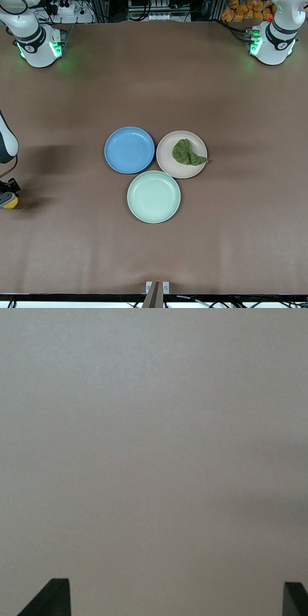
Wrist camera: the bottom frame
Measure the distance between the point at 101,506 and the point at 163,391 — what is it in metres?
0.22

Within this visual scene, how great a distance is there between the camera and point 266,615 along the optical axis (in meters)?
0.62

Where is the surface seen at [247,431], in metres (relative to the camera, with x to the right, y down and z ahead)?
(0.152, -0.049, 0.573)

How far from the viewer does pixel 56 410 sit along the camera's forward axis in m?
0.62

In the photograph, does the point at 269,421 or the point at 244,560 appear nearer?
the point at 269,421

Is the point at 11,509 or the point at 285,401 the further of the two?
the point at 11,509

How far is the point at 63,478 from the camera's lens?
0.64 metres

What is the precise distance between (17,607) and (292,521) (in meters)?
0.53

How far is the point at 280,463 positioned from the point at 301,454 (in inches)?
1.49

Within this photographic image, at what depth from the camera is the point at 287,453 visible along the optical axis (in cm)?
56.8

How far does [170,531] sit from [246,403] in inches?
9.90

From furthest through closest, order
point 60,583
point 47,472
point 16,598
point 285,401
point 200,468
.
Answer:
point 16,598 > point 47,472 > point 200,468 > point 285,401 > point 60,583

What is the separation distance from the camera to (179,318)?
560mm

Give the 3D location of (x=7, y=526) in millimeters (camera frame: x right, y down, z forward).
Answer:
(-256, 114, 672)

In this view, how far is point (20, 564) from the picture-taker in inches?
26.83

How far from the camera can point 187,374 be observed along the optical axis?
22.58 inches

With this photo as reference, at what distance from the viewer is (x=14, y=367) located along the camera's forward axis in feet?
2.02

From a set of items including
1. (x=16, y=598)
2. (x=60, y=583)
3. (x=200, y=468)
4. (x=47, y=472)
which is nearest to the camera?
(x=60, y=583)

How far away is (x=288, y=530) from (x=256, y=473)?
0.374 ft

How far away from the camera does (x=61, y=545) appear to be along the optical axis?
662 millimetres

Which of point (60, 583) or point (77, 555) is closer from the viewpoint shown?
point (60, 583)

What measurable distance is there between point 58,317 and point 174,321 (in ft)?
0.60

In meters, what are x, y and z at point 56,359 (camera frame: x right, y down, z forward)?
(-0.154, -0.164, 0.603)
